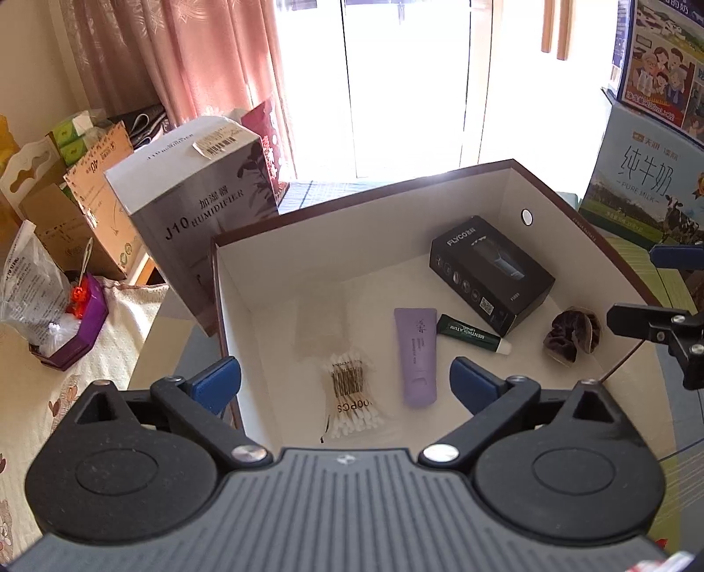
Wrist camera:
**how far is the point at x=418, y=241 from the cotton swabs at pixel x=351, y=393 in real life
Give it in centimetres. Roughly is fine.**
About 19 cm.

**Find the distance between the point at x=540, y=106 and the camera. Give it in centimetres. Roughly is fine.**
About 75 cm.

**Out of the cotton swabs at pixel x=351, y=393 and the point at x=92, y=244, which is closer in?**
The cotton swabs at pixel x=351, y=393.

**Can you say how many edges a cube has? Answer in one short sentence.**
A cube has twelve edges.

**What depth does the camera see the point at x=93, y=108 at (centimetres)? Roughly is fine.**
About 112 cm.

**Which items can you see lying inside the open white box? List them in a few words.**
Cotton swabs, purple tube, dark green tube, black FLYCO box, dark scrunchie

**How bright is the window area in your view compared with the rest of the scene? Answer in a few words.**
Much brighter, overexposed

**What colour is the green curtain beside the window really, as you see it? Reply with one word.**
Pink

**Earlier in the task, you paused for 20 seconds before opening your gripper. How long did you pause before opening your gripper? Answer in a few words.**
20 seconds

